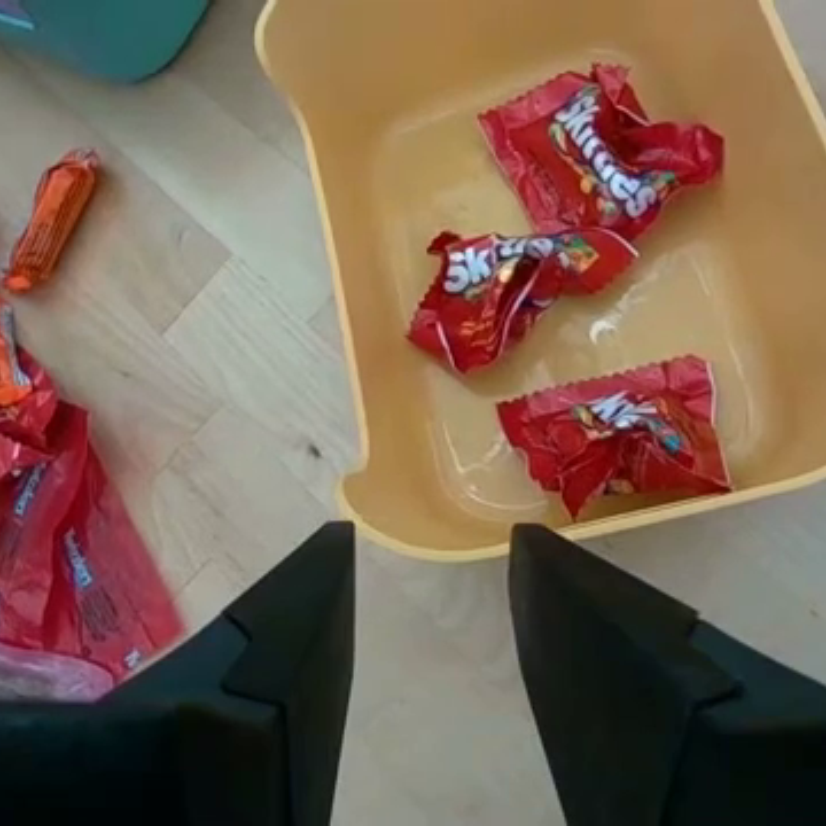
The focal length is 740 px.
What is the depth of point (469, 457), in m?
0.27
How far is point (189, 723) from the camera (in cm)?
3.5
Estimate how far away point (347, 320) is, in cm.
23.7
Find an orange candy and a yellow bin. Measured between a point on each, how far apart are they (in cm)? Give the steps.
Orange candy: pixel (69, 182), depth ≈ 34.0 cm
Yellow bin: pixel (762, 287), depth ≈ 23.4 cm
Offset across the image ≈ 27.3 cm
Depth offset = 34.0 - 23.4 = 10.6 cm
Straight-line distance = √(offset across the image² + depth offset²) = √(27.3² + 10.6²) = 29.3 cm
